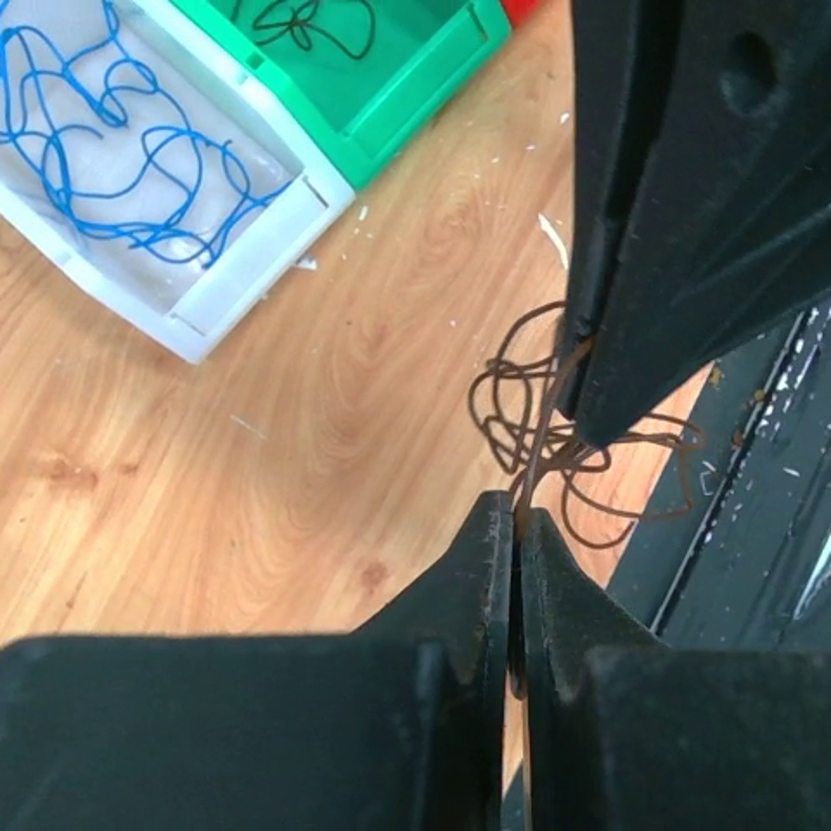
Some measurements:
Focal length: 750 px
To push the white bin at (x=184, y=302) off the farther of the photo's left and right edges, which side of it do I poke, left or right?
=> left
Suppose the image is mirrored so that its top and bottom trade places. Is the white bin at (x=184, y=302) then on the left or right side?
=> left
